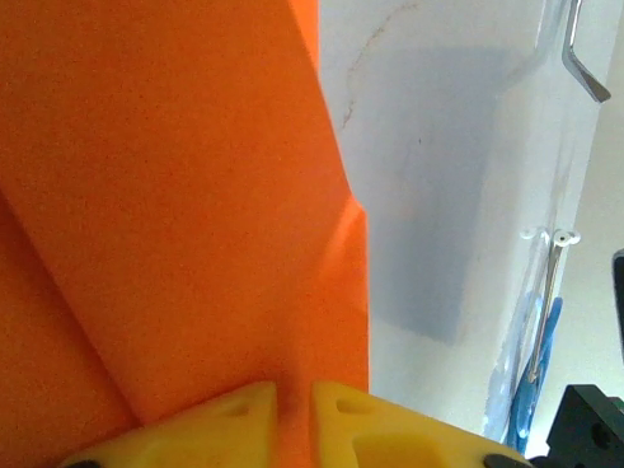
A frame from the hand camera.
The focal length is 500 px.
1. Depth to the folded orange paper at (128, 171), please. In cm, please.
6.0
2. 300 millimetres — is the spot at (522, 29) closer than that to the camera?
Yep
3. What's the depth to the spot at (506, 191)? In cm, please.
25.5
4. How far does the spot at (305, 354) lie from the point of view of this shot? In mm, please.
98
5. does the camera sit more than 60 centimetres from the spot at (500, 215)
Nope
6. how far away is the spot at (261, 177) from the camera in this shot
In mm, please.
79
